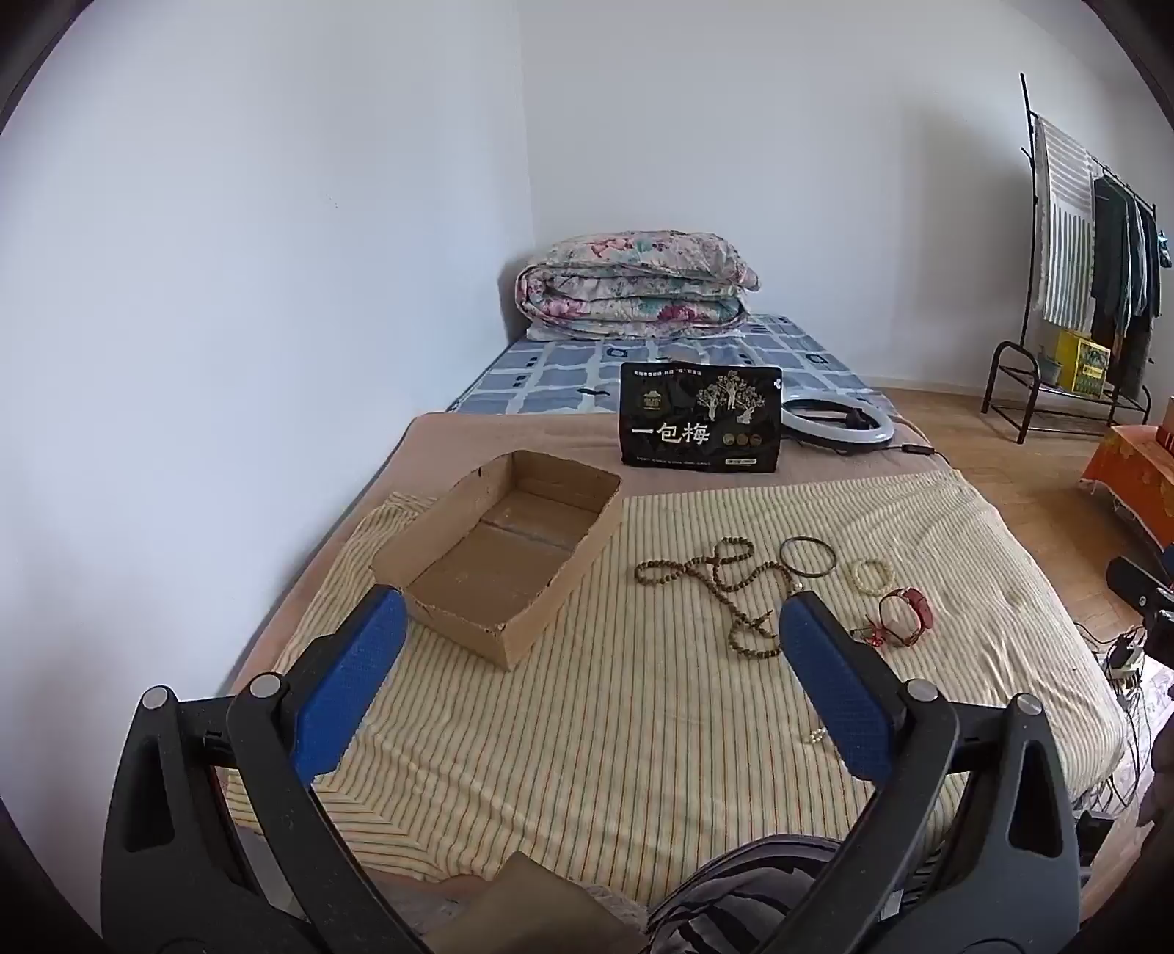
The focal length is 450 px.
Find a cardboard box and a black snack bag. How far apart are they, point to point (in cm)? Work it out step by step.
Cardboard box: at (483, 568), depth ≈ 46.6 cm
Black snack bag: at (687, 415), depth ≈ 62.4 cm
Gap across the image ≈ 30.8 cm
Depth gap = 62.4 - 46.6 = 15.8 cm
Total distance = √(gap across the image² + depth gap²) = √(30.8² + 15.8²) = 34.6 cm
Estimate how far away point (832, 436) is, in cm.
64.8
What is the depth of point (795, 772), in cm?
26.0
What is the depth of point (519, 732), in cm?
31.3
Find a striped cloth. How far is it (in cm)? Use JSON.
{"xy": [633, 750], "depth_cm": 29.6}
